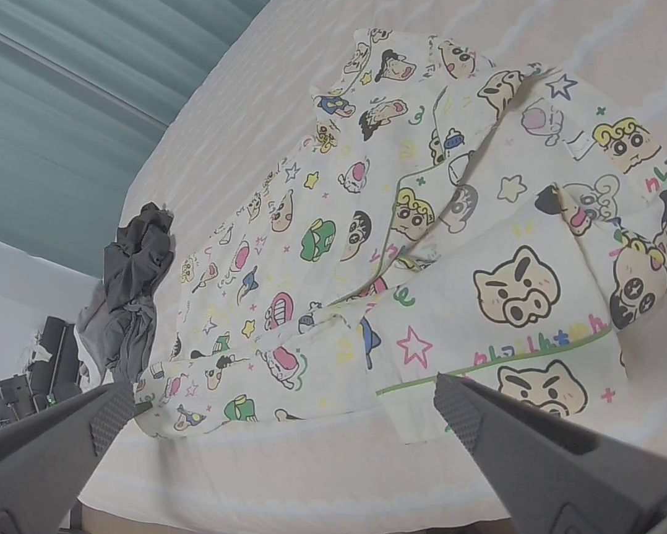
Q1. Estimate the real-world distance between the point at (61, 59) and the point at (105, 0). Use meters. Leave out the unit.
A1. 0.395

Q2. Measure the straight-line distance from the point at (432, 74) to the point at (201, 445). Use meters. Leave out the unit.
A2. 0.505

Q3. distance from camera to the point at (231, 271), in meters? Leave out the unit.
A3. 0.443

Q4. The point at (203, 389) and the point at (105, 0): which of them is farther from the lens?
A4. point at (105, 0)

